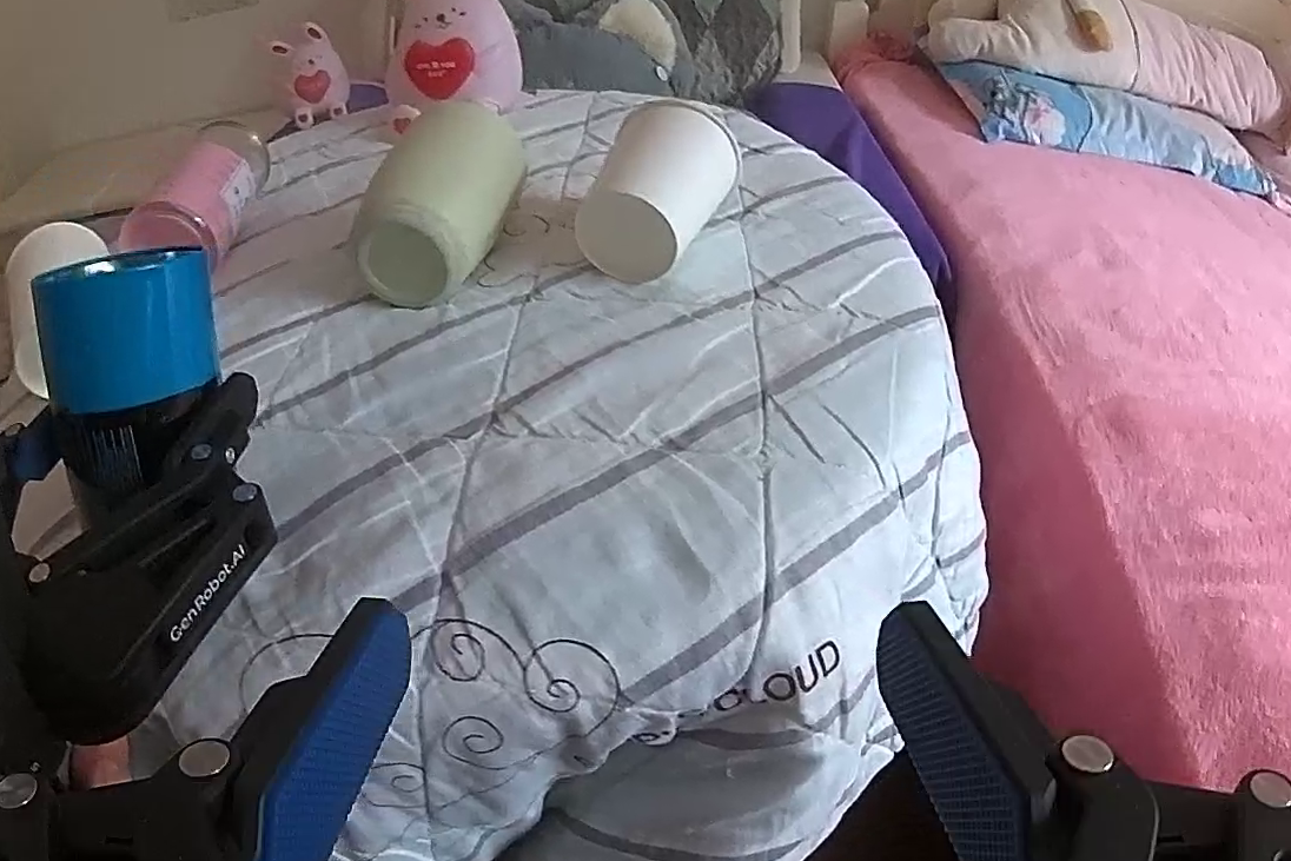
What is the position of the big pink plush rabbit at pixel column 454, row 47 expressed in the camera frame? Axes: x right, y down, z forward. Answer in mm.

-143, -287, 493

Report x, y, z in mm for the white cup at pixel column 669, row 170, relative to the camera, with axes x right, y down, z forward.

14, -120, 334

